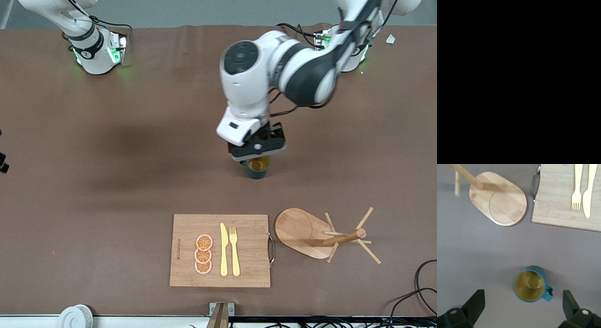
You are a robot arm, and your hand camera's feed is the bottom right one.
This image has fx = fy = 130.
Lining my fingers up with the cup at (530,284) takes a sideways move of 5 mm right.
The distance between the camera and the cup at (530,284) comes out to 398 mm.
